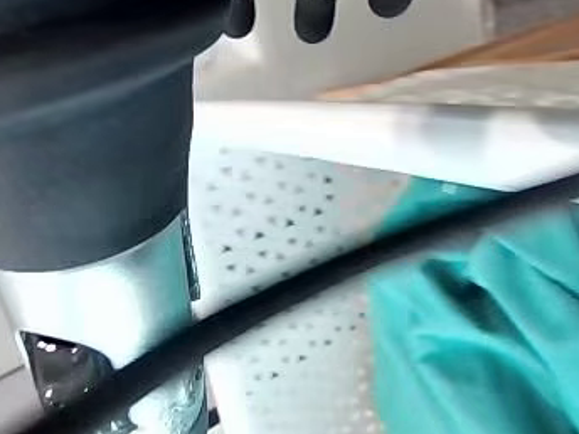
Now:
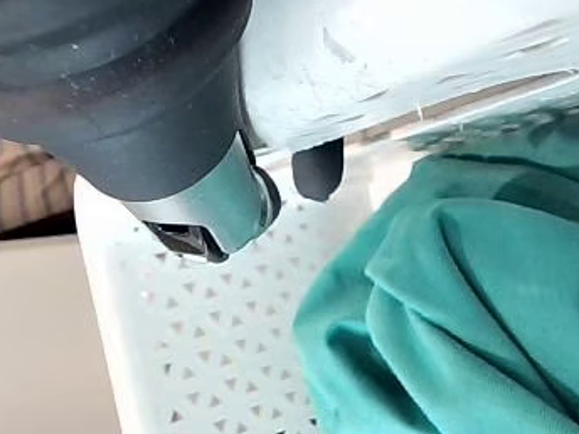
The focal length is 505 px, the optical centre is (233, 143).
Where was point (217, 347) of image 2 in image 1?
hidden
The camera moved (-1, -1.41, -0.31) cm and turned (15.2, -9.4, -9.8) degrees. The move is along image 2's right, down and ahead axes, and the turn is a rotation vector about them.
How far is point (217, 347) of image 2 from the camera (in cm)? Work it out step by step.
Same point in image 1: hidden, so can't triangulate
Estimated depth ~ 20.4 cm
